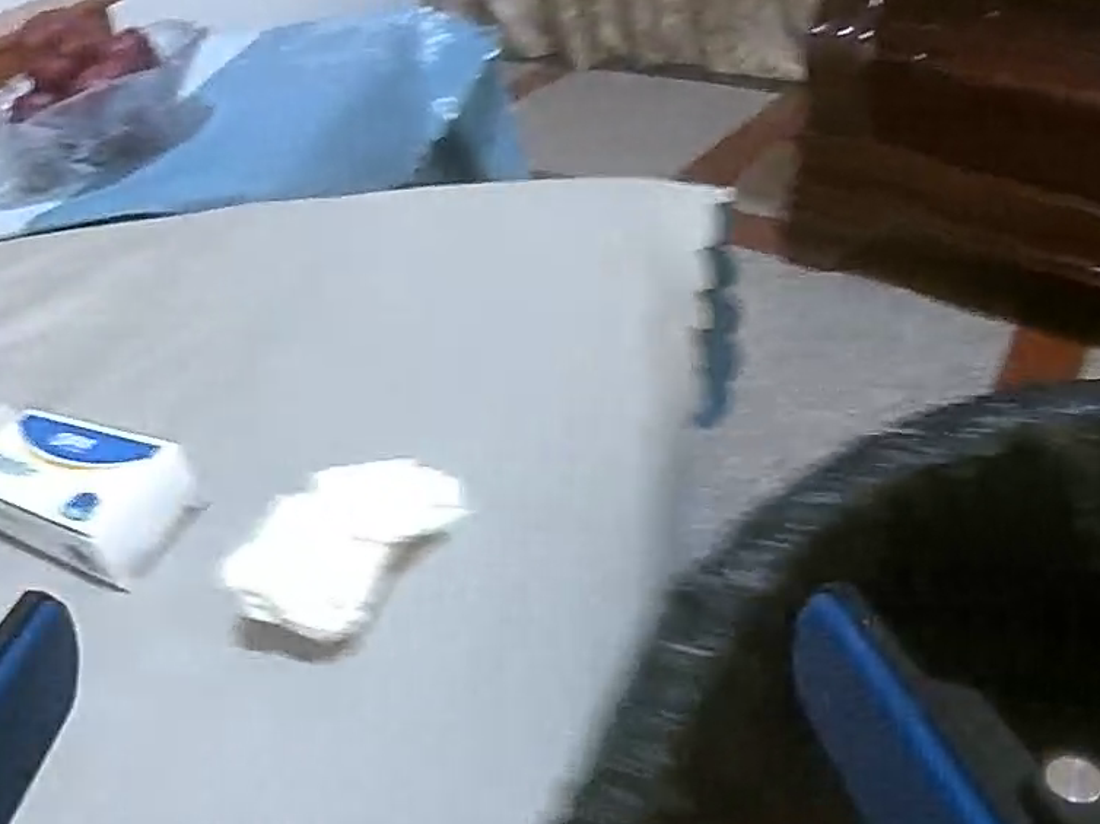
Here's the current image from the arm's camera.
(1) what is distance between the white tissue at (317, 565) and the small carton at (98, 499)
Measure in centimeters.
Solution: 10.2cm
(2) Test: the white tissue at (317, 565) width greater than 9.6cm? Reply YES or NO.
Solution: NO
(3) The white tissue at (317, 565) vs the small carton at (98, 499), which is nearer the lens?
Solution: The white tissue
